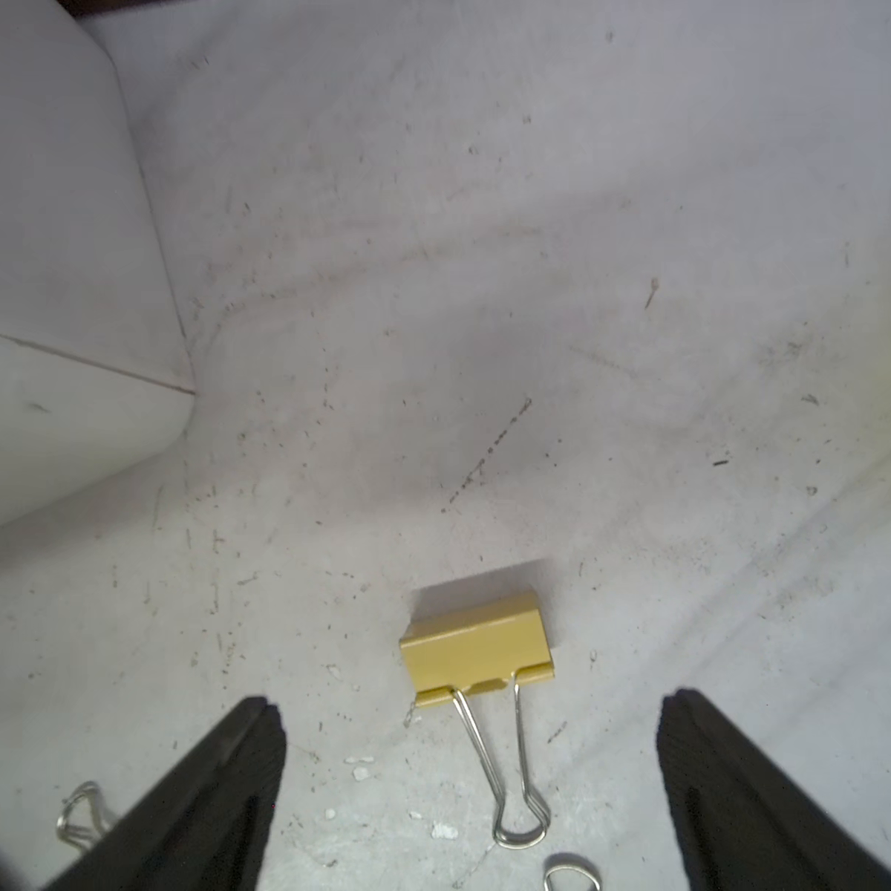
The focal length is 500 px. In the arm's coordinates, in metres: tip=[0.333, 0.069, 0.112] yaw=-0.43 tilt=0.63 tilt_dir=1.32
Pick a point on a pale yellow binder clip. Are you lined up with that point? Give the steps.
Pale yellow binder clip: at (478, 645)
Going straight down, the gripper lands at: (496, 627)
Offset right in the picture ≈ -0.007 m
Offset up in the picture ≈ -0.006 m
Picture right, in the arm's axes = (cos(yaw), sin(yaw)) = (cos(-0.43), sin(-0.43)) = (0.909, -0.417)
Picture up, in the arm's axes = (-sin(yaw), cos(yaw)) = (0.417, 0.909)
Move = offset right * picture right + offset up * picture up = -0.007 * (0.909, -0.417) + (-0.006) * (0.417, 0.909) = (-0.009, -0.003) m
Goal = tip + move = (0.333, 0.069) + (-0.009, -0.003) = (0.324, 0.066) m
Distance to move = sqrt((-0.009)^2 + (-0.003)^2) = 0.009 m
Lined up (within 0.02 m)? 0.009 < 0.02, so yes
